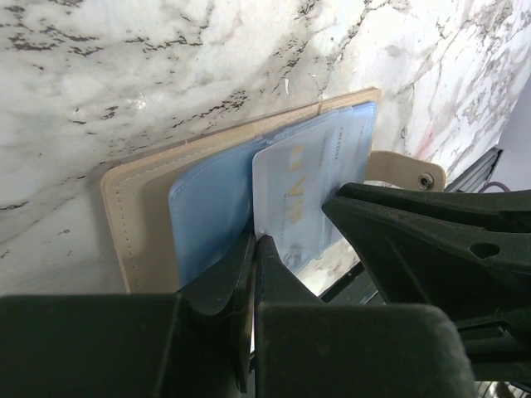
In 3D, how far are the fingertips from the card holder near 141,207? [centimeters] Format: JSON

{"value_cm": 6.0}

